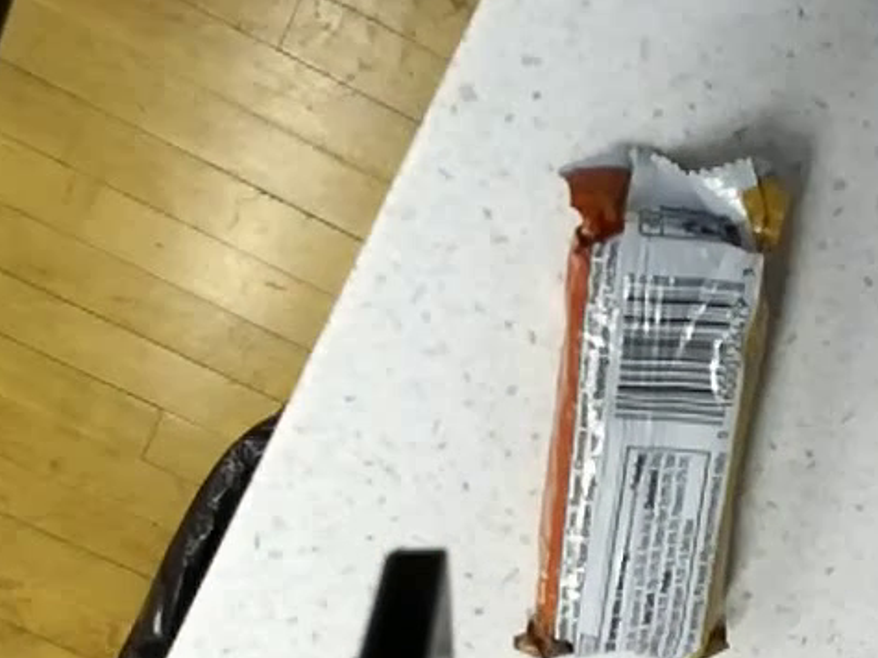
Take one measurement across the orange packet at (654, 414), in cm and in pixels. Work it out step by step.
Real size ≈ 11.1 cm
Edges: (632, 652), (679, 157)
Size in the image = √((679 − 632)² + (652 − 157)²) = 497 px
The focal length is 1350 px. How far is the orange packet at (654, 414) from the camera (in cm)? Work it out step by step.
Distance from the camera = focal length × real size ÷ size in the image = 1350 × 11.1 ÷ 497 = 30.2 cm
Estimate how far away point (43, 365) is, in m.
1.248
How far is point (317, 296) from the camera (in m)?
1.218
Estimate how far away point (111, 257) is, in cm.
120.3
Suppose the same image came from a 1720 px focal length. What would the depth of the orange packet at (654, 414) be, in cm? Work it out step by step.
Distance from the camera = focal length × real size ÷ size in the image = 1720 × 11.1 ÷ 497 = 38.4 cm
